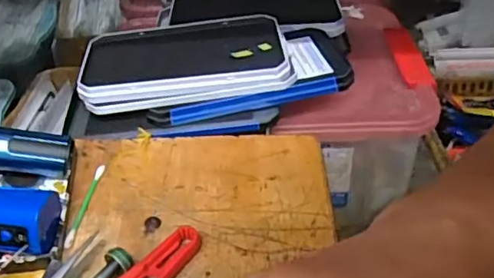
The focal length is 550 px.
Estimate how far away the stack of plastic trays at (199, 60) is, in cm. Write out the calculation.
Opposite edges: (77, 79), (288, 50)
Actual size ≈ 18.8 cm
Apparent size = √((288 − 77)² + (79 − 50)²) = 213 px
Depth = focal length × actual size / apparent size = 550 × 18.8 / 213 = 48.5 cm
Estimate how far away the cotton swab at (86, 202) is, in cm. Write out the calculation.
Opposite edges: (102, 164), (65, 249)
Actual size ≈ 6.3 cm
Apparent size = √((102 − 65)² + (249 − 164)²) = 93 px
Depth = focal length × actual size / apparent size = 550 × 6.3 / 93 = 37.3 cm
